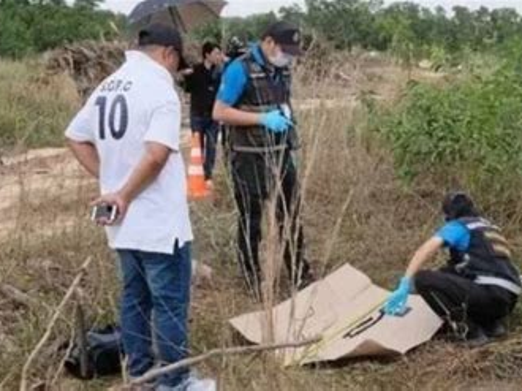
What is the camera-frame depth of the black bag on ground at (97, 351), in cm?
423.0
